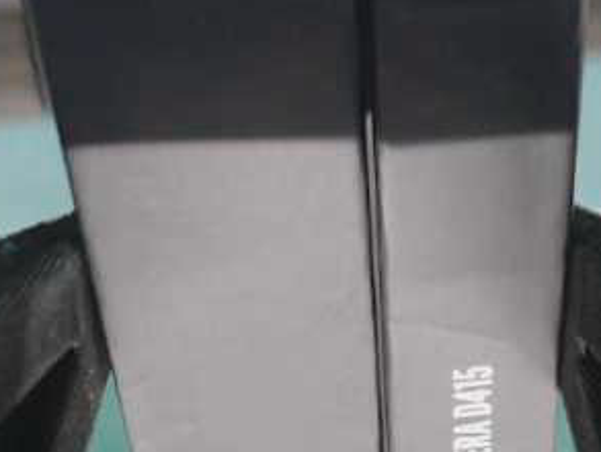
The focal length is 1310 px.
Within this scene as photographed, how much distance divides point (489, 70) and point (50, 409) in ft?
0.193

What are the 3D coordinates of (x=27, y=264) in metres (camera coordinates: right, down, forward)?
(-0.027, 0.004, 0.132)

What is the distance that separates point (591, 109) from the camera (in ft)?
1.156

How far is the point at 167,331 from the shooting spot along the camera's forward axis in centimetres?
14.0

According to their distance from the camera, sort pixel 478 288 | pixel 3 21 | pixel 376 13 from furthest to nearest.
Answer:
pixel 3 21, pixel 478 288, pixel 376 13

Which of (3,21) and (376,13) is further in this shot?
(3,21)

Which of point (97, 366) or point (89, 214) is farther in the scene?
point (97, 366)

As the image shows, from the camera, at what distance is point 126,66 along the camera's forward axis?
4.70 inches

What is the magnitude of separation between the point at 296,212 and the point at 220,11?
0.95 inches

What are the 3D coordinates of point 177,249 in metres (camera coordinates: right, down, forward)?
(-0.013, 0.002, 0.134)

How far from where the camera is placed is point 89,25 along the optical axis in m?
0.116

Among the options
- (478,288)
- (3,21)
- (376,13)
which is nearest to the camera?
(376,13)

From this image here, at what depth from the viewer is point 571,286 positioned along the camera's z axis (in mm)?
146

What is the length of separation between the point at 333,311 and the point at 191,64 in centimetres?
3.4

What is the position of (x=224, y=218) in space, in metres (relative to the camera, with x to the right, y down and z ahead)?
(-0.008, -0.001, 0.131)

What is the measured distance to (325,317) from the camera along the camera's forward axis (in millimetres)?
140

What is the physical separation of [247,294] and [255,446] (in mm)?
23

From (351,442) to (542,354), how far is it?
2.5 cm

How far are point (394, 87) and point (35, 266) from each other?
40mm

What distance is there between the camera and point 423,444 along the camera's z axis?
15.2 centimetres

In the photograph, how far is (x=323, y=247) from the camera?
134 mm

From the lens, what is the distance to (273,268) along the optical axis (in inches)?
5.32

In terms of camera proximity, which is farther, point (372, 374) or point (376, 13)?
point (372, 374)
